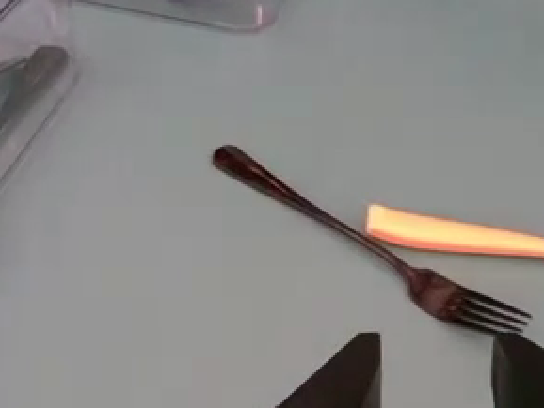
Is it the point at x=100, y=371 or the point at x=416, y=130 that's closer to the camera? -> the point at x=100, y=371
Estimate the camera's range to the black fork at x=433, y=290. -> 31.8 centimetres
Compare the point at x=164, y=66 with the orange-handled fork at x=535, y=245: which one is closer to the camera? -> the orange-handled fork at x=535, y=245
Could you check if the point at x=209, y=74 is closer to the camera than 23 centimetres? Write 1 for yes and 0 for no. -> 0
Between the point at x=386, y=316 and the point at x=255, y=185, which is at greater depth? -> the point at x=255, y=185
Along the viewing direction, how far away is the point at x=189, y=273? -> 33.0 centimetres
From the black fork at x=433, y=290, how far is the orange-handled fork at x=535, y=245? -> 6.9 centimetres
